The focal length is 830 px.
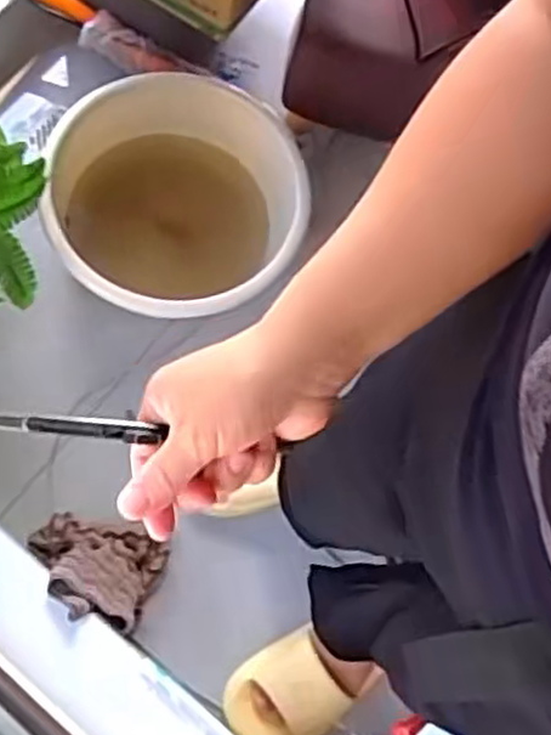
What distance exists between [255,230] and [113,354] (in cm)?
33.2

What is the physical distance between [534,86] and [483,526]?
195 millimetres

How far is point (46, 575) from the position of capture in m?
0.948

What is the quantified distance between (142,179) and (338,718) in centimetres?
77.5

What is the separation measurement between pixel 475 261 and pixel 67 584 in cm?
72.1

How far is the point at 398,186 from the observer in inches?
14.49

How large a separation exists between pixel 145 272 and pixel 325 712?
0.671m

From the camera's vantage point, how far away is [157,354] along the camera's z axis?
118.3 centimetres

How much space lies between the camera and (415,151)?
36.6 cm

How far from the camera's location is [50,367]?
3.726 feet

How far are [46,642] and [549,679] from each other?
69.3 centimetres

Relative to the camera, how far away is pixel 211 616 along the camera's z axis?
1.111 metres

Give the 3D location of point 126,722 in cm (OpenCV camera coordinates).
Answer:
(-16.8, 38.1, 93.3)

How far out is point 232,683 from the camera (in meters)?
1.087

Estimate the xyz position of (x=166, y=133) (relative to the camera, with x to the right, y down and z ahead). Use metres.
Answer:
(-0.165, -0.356, 1.215)

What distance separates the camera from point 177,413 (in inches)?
15.25

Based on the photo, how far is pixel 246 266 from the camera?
1.363 meters

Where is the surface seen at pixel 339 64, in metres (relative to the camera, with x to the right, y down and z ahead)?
(0.086, -0.428, 1.163)
